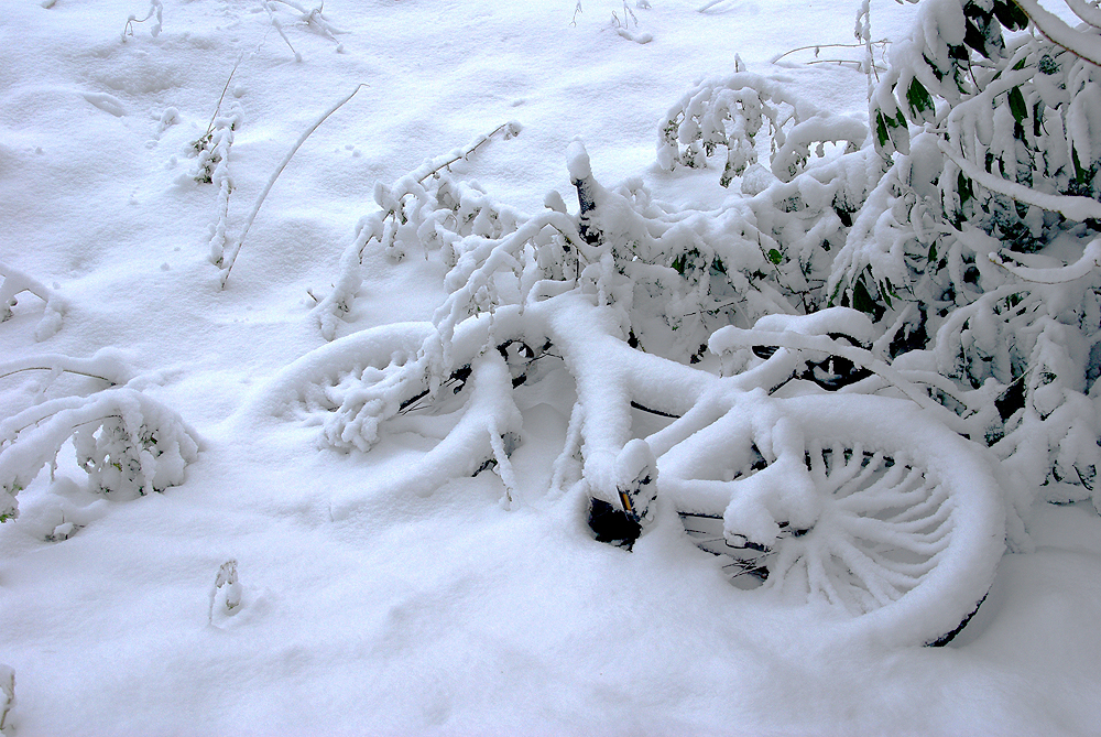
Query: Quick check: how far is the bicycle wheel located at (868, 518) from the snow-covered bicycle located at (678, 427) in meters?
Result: 0.5 m
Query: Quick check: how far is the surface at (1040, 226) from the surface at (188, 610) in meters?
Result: 2.0 m
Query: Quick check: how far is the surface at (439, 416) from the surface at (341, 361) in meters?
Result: 0.4 m
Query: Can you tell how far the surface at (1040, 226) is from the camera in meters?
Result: 1.7 m
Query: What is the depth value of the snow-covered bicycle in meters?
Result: 1.8 m
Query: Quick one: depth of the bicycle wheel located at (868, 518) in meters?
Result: 1.6 m
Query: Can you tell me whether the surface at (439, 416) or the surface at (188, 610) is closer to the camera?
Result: the surface at (188, 610)
